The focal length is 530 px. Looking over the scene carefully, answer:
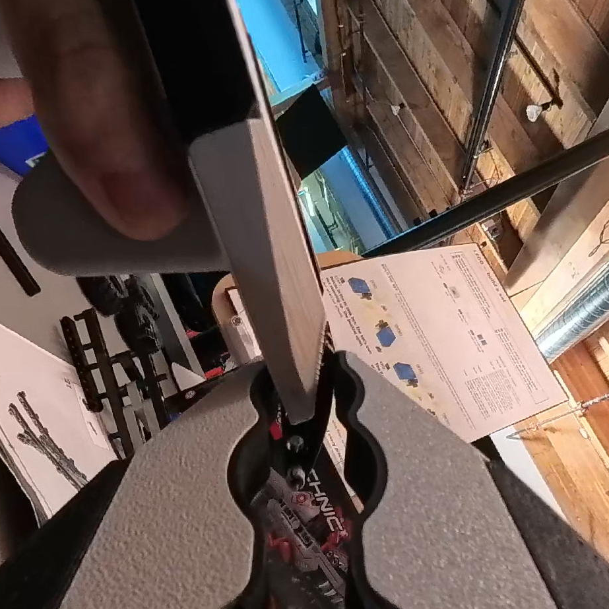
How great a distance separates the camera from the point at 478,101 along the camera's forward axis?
5.288 metres

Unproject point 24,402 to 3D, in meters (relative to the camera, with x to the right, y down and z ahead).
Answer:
(-0.165, 0.061, 0.308)

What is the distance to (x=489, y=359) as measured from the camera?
73.9cm

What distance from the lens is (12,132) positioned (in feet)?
1.522

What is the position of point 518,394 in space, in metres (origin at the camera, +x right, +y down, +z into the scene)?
(0.297, 0.132, 0.723)

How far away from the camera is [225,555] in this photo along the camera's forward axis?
7.0 cm

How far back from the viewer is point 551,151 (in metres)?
4.782

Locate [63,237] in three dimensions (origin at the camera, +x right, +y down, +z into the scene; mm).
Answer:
(-51, -12, 118)

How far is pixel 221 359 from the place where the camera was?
159.2 cm

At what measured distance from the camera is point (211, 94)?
100 mm

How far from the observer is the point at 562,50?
3.881 meters

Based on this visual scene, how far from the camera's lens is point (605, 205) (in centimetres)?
332.5
